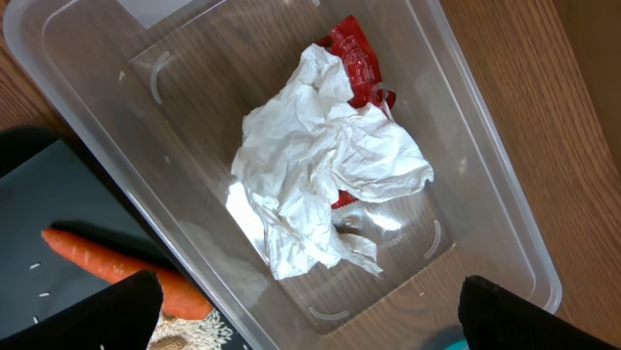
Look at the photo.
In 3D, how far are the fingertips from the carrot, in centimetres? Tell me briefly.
It measures 20 cm.

